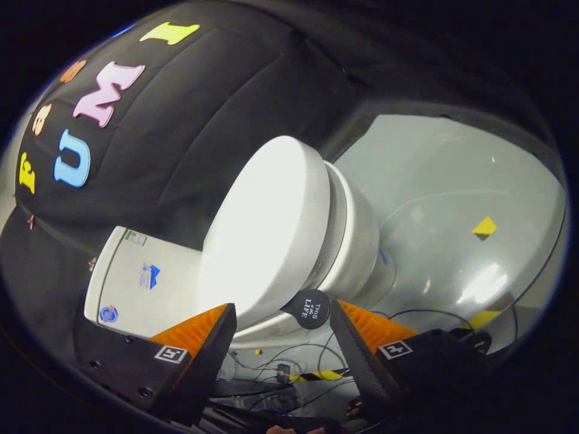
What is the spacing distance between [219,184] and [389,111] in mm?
1071

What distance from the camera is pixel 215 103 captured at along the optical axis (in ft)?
2.128

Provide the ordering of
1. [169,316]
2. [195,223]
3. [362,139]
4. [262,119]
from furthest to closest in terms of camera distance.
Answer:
[195,223]
[362,139]
[262,119]
[169,316]

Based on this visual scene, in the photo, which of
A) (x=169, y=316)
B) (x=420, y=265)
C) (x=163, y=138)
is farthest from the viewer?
(x=163, y=138)

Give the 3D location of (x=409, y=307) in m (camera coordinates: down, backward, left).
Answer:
(0.279, -0.396, -0.332)

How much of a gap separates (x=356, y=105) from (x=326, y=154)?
410 millimetres

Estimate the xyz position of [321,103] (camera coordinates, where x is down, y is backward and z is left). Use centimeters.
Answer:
(-67.5, -83.6, -17.2)

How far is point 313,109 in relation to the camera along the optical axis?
843mm

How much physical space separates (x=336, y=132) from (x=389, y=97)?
0.434 m

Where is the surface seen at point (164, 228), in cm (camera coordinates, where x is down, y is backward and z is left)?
(7.0, -94.1, 71.2)

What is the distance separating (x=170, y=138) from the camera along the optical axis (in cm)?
66.6

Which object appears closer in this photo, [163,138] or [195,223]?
[163,138]

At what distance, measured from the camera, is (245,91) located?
2.163 feet

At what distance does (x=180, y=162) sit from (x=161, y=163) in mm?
95

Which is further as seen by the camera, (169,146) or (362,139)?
(362,139)

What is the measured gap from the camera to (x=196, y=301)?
447mm

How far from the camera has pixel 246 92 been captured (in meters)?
0.665

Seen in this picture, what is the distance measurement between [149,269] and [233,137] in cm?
71.4

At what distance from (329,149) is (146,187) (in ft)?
3.297

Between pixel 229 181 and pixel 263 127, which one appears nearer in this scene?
pixel 263 127

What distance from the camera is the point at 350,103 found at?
884mm

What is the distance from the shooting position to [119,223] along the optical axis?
2.536ft

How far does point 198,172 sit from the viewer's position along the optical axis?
835mm
